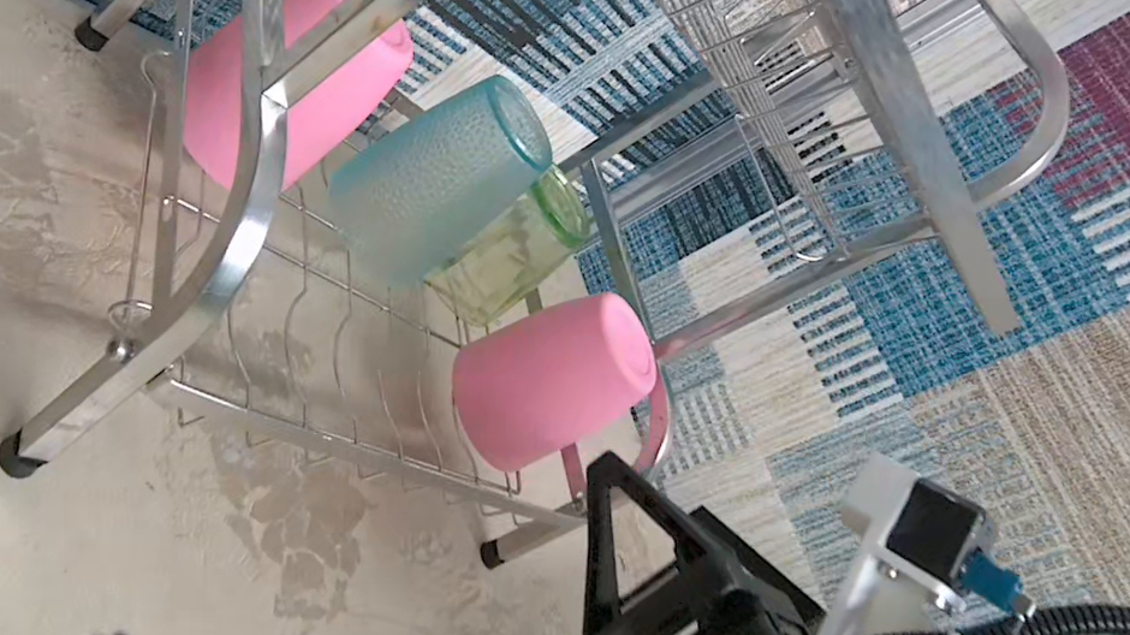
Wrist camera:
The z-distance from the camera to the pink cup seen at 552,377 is 45 cm.
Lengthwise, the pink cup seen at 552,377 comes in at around 12 cm.
